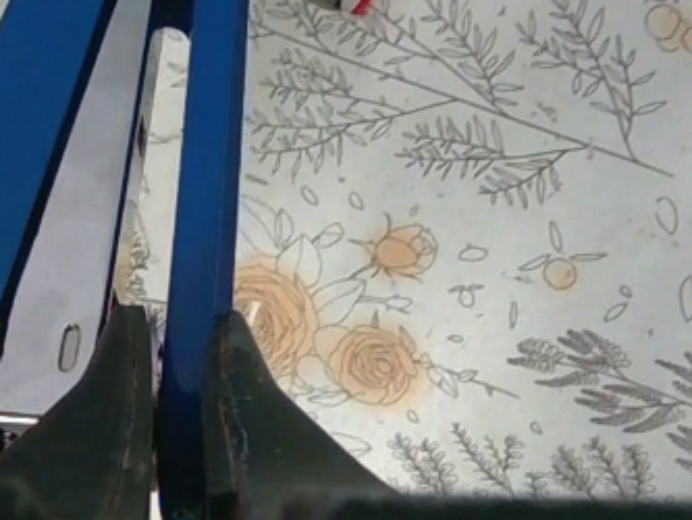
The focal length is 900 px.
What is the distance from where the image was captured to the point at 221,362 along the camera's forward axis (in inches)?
4.43

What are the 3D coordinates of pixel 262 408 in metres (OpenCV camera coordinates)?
(-0.009, 0.016, 0.098)

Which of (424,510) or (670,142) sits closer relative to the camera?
(424,510)

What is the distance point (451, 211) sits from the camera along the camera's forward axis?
28.8 centimetres

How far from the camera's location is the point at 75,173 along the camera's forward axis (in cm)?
15.3

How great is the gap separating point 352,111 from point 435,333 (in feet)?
0.25

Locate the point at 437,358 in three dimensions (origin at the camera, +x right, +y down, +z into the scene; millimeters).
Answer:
(27, 31, 297)

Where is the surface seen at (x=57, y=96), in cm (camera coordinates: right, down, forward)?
(-5.2, -2.9, 15.4)

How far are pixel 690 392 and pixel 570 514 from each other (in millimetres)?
263

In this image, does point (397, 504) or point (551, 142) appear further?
point (551, 142)

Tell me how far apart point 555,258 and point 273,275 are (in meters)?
0.09

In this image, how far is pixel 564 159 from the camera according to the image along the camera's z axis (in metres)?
0.28

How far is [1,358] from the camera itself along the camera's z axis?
13.7cm

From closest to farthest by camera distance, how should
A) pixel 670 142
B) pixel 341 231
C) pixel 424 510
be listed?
pixel 424 510, pixel 670 142, pixel 341 231

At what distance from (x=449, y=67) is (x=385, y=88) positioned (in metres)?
0.02

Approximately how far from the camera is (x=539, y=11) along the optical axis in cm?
27.2

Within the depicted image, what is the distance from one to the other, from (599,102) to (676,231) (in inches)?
1.67

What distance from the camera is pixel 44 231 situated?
14.7 centimetres

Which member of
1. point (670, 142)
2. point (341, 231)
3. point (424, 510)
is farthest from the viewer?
point (341, 231)

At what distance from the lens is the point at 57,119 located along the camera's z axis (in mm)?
152

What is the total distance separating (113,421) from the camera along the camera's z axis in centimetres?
9.1

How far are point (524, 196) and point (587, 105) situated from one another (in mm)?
32

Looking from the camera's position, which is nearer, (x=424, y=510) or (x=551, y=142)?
(x=424, y=510)
